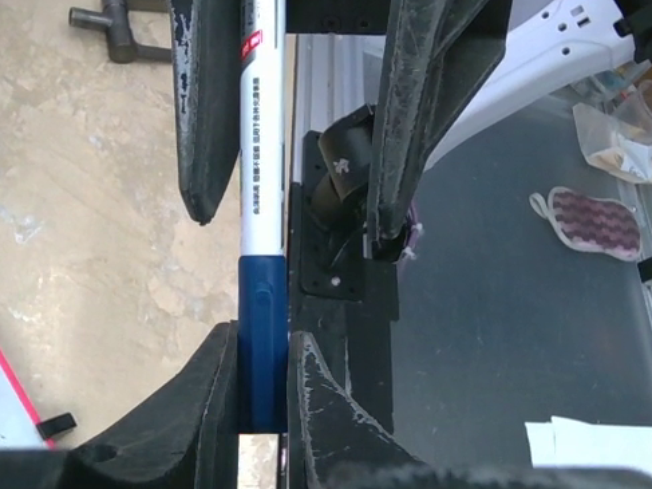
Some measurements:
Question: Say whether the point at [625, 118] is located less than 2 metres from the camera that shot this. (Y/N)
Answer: Y.

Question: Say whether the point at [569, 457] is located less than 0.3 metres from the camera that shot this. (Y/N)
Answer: N.

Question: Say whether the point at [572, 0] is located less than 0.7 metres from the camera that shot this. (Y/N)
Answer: Y.

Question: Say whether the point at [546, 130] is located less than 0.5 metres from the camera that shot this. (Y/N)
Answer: N.

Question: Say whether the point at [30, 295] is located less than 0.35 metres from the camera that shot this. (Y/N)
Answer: N.

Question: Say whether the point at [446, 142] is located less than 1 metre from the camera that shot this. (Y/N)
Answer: Y.

